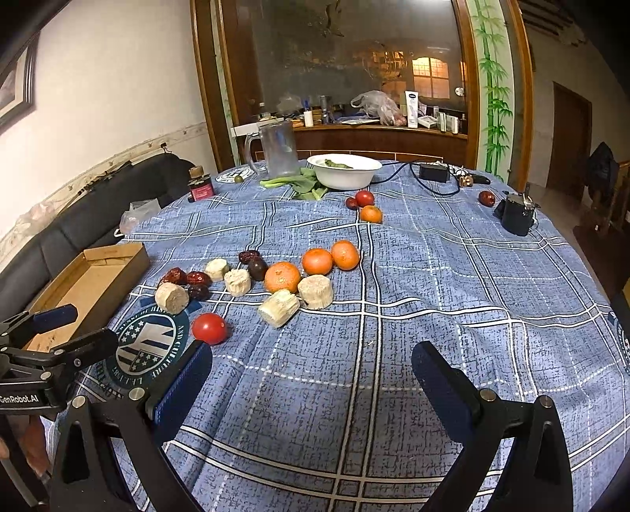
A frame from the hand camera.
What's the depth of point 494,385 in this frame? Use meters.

around 0.122 m

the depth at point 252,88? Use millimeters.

around 1138 mm

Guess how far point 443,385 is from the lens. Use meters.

around 0.072 m

